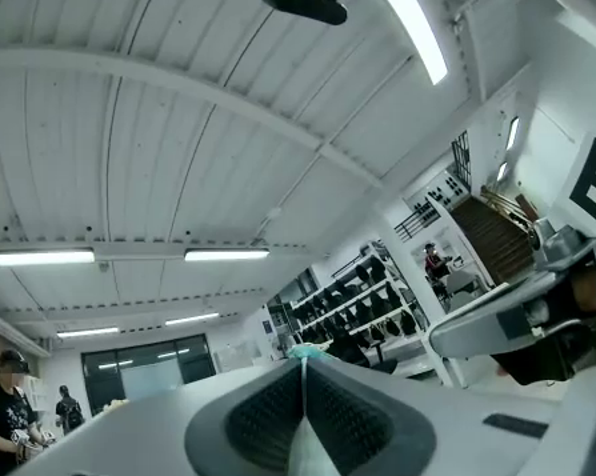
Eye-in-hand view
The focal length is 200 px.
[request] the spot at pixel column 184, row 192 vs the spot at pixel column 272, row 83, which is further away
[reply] The spot at pixel column 184, row 192
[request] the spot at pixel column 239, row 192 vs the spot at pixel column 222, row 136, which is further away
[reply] The spot at pixel column 239, row 192
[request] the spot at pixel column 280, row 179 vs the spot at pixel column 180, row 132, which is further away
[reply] The spot at pixel column 280, row 179
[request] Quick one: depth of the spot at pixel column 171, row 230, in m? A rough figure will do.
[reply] 2.2 m
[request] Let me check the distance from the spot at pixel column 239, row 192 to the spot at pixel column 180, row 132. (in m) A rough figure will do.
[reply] 1.0 m
